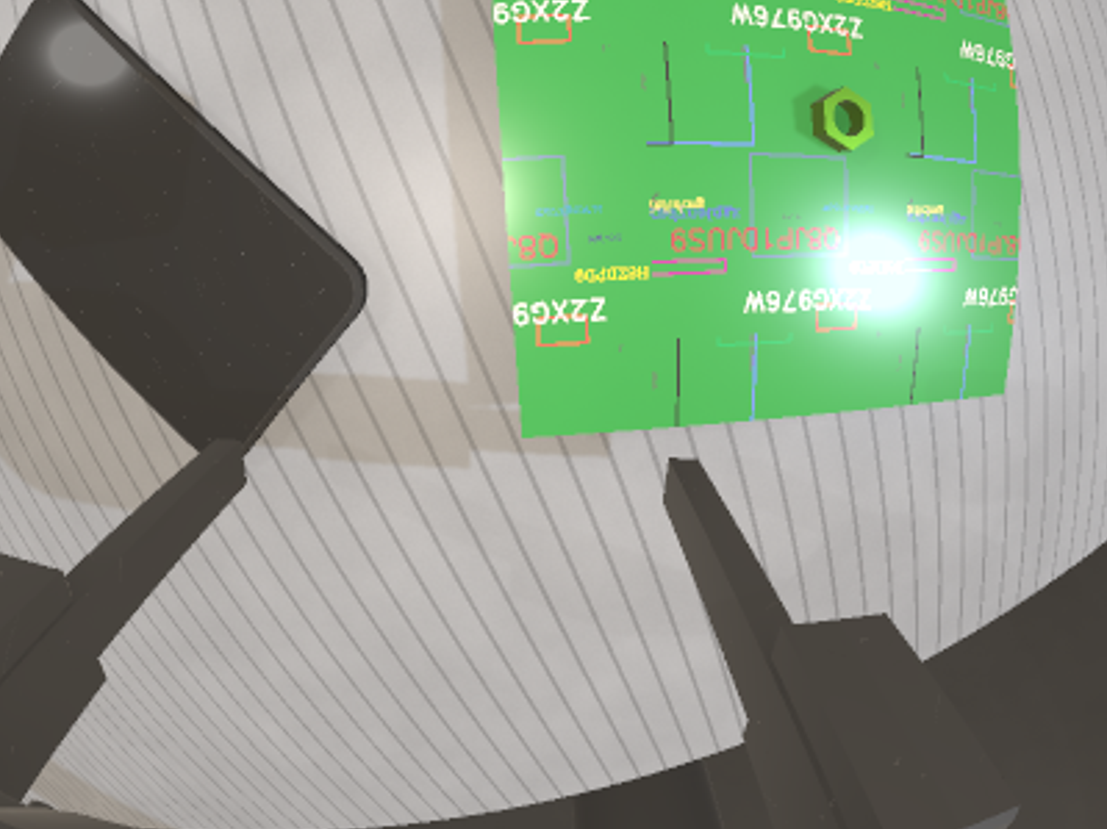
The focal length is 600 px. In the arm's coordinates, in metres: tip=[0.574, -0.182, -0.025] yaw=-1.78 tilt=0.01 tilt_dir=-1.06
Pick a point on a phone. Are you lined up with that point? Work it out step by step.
Phone: at (151, 228)
Where the gripper would land: (456, 436)
Error right in the image ≈ -0.083 m
Error up in the image ≈ 0.057 m
Image right, in the arm's axes = (cos(yaw), sin(yaw)) = (cos(-1.78), sin(-1.78)) = (-0.208, -0.978)
Image up, in the arm's axes = (-sin(yaw), cos(yaw)) = (0.978, -0.208)
Move = error right × image right + error up × image up = -0.083 × (-0.208, -0.978) + 0.057 × (0.978, -0.208) = (0.073, 0.069) m
Target = tip + move = (0.574, -0.182) + (0.073, 0.069) = (0.647, -0.113) m
Distance to move = √(0.073² + 0.069²) = 0.100 m
Lined up (within 0.02 m)? 0.100 ≥ 0.02, so no
